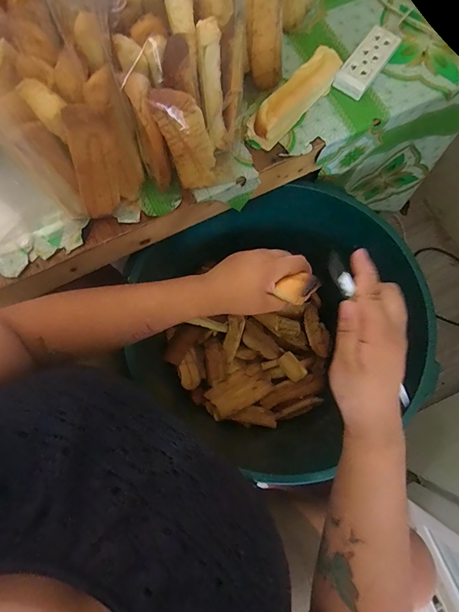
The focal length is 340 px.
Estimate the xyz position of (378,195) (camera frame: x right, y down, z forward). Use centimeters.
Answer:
(32.4, -24.0, 73.5)

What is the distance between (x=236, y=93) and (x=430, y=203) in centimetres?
98.2

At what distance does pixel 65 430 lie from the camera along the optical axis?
20.2cm

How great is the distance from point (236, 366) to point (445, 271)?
78.0 cm

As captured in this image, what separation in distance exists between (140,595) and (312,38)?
25.22 inches

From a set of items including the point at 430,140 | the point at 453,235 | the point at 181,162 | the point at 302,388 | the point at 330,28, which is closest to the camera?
the point at 181,162

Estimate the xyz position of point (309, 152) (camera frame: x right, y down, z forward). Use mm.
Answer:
(104, -202, 445)

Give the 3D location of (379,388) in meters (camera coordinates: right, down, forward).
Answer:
(0.109, 0.060, 0.247)

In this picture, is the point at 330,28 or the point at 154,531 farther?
the point at 330,28

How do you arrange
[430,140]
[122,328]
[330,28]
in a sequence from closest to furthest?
[122,328], [330,28], [430,140]

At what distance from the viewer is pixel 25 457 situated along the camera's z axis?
0.18 m

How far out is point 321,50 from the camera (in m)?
0.43

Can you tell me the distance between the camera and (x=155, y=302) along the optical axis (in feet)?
1.13

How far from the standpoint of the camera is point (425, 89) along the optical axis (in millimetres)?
471

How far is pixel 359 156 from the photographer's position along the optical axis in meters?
0.53

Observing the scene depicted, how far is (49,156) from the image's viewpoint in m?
0.33

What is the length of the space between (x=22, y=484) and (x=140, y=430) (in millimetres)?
76

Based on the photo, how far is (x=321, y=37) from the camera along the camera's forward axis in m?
0.49

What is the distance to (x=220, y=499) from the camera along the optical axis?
22.8 cm

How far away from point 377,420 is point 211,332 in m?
0.50

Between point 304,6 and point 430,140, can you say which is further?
point 430,140

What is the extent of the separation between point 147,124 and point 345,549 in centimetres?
40.3
